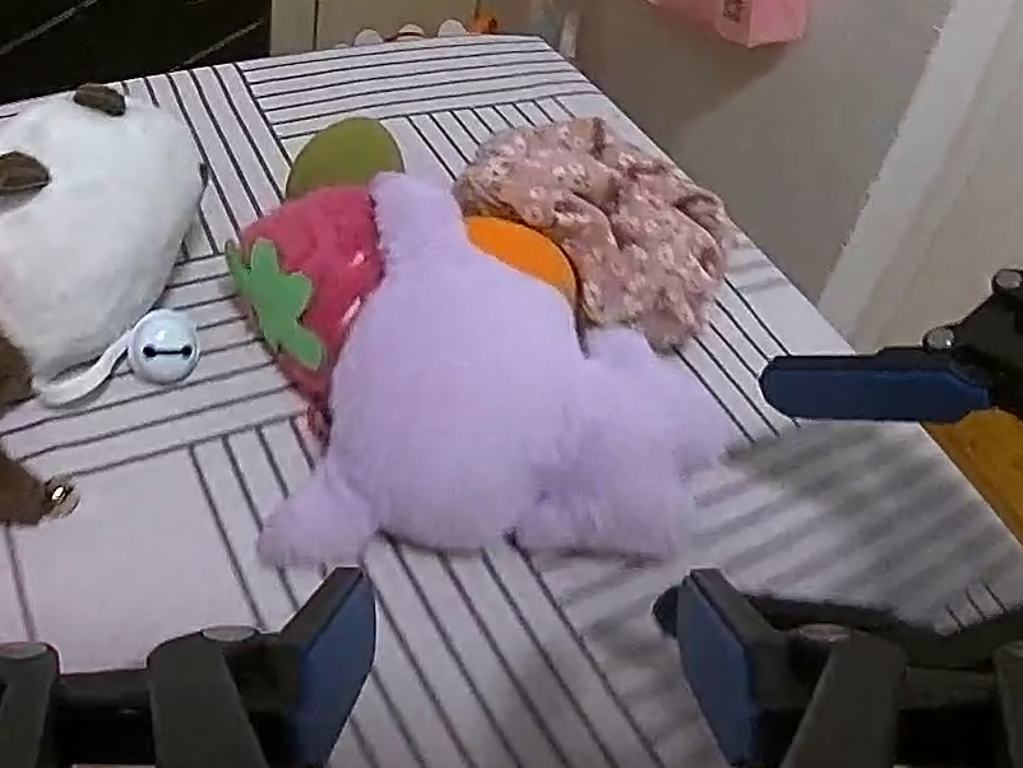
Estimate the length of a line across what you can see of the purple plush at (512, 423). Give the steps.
Physical span ≈ 9.8 cm
Endpoints: (336, 367), (697, 482)
Span in pixels = √((697 - 336)² + (482 - 367)²) = 379 px
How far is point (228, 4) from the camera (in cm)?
83.8
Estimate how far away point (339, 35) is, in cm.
120.2
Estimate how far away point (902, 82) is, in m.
0.816
